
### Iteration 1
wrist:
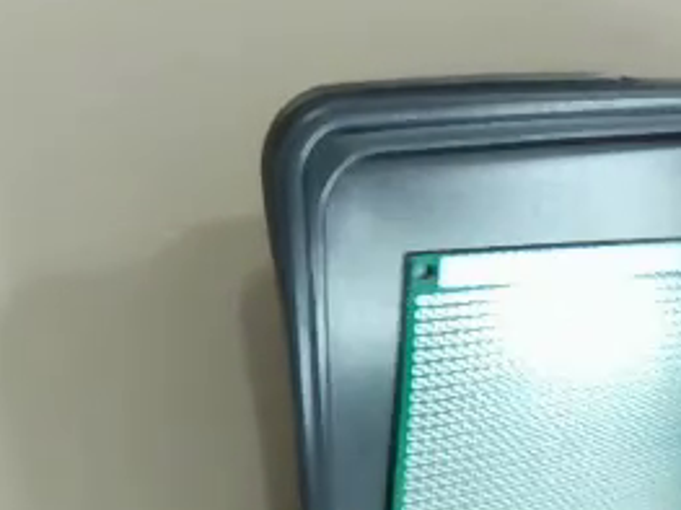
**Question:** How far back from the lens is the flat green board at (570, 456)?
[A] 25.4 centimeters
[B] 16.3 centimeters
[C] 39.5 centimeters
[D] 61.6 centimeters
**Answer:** [B]

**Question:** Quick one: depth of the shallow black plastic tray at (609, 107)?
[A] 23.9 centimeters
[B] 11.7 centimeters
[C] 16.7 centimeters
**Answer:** [B]


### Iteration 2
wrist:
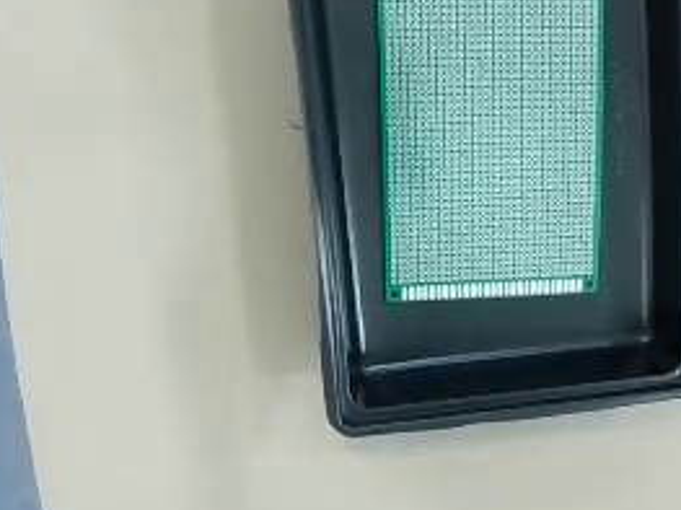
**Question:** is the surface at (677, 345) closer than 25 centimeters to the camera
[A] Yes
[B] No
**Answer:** [B]


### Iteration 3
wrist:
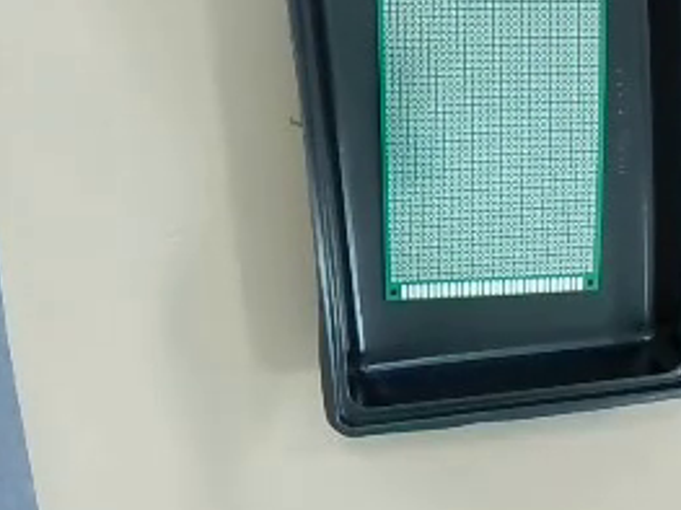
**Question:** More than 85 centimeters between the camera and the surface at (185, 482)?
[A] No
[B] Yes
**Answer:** [A]


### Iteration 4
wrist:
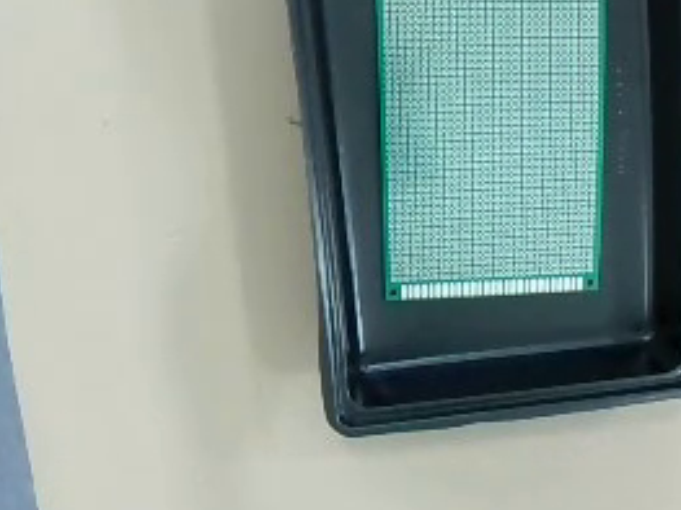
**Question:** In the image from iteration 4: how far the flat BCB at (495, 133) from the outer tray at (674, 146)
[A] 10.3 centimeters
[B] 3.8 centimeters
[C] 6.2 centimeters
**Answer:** [C]

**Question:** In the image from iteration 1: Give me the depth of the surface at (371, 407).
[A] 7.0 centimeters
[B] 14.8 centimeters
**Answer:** [B]

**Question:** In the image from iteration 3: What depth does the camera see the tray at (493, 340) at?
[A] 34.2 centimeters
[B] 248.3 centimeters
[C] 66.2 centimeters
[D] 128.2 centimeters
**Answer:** [A]

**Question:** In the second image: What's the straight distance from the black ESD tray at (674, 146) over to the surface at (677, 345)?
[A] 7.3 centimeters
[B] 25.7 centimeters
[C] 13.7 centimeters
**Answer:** [A]

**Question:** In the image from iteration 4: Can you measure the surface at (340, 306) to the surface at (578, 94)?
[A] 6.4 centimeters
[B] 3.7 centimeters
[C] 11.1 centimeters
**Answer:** [C]

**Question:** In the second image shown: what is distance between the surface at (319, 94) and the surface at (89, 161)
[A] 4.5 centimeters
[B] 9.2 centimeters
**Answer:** [B]

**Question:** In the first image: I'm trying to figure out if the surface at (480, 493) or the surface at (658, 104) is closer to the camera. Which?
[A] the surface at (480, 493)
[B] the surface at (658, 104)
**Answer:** [B]

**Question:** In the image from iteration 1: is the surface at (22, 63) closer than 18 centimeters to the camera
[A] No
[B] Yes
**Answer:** [B]

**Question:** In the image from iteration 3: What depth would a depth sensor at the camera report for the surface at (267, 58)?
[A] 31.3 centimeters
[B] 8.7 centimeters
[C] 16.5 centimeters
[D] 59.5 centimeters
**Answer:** [A]

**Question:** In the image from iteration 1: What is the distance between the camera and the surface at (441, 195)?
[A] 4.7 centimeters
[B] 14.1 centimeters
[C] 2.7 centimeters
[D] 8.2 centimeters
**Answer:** [B]

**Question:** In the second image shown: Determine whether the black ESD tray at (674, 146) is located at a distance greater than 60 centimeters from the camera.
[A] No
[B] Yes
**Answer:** [A]

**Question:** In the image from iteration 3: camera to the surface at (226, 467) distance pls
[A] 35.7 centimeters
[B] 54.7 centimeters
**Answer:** [A]

